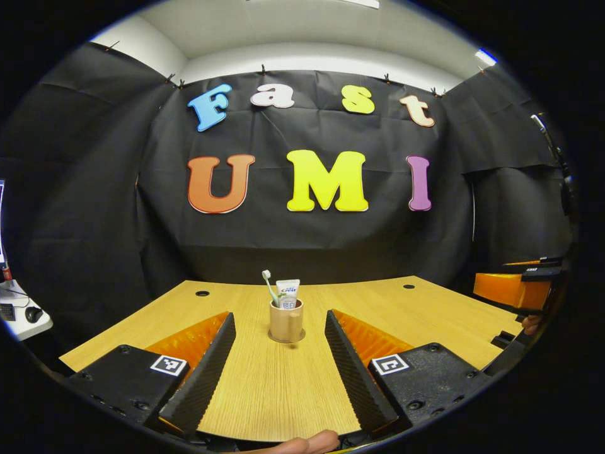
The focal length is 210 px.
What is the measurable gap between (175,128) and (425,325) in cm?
125.2

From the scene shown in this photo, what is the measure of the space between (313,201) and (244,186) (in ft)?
0.923

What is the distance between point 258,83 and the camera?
2.588 feet

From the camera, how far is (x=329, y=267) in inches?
31.14

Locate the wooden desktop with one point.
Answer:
(273, 391)

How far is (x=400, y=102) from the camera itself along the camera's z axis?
85.3 cm

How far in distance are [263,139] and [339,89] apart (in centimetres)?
56.4

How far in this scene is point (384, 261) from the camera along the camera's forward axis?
2.715ft

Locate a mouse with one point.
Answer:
[32, 313]

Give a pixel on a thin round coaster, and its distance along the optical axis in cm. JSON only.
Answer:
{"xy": [296, 339], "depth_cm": 37.6}

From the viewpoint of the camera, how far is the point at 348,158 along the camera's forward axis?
2.655 ft

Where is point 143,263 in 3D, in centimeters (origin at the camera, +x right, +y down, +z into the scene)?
(-66.1, 17.3, 63.7)

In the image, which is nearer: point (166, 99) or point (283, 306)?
point (283, 306)

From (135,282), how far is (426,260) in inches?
50.24

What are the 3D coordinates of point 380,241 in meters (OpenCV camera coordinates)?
(0.335, 0.070, 0.817)

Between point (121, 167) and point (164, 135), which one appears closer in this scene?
point (121, 167)

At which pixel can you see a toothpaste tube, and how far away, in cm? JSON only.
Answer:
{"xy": [287, 292], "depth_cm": 37.2}

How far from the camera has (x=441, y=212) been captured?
78.9 cm

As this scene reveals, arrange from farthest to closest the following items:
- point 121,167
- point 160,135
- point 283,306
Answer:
point 160,135
point 121,167
point 283,306

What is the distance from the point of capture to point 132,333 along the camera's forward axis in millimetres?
266

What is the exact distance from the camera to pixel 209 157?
0.736 meters
